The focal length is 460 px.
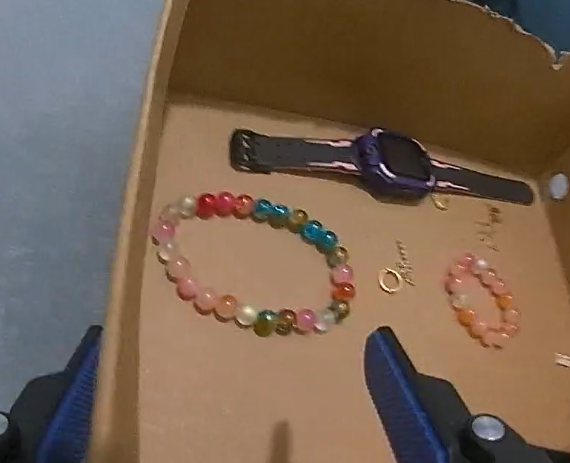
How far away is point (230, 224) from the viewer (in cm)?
21.8

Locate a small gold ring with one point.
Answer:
[391,281]

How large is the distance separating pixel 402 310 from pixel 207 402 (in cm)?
11.0

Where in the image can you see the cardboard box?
(147, 201)

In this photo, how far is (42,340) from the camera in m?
0.161

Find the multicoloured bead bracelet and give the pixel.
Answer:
[258,272]

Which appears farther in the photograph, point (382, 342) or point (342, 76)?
point (342, 76)

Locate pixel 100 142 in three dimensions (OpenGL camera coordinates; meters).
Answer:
(-0.092, 0.045, -0.213)

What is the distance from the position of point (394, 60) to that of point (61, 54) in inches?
7.54

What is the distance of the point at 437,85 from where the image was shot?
0.251 m

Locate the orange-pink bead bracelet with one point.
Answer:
(484, 301)

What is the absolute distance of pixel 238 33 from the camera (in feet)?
0.702

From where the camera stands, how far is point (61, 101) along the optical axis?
0.216 m

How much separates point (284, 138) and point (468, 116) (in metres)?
0.123

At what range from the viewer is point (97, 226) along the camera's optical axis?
0.633ft

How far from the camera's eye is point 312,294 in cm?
21.6

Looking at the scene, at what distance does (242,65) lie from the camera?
0.231m

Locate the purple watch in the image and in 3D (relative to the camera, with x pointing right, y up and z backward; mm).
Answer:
(399, 166), at (66, 37, -255)

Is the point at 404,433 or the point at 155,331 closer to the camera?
the point at 404,433

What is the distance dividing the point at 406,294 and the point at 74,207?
0.172m

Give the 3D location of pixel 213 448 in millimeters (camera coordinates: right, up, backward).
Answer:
(-27, -88, -168)

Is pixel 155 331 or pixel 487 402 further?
pixel 487 402
